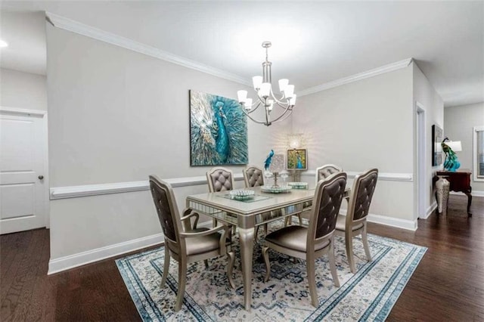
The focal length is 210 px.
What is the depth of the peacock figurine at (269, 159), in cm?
282.6
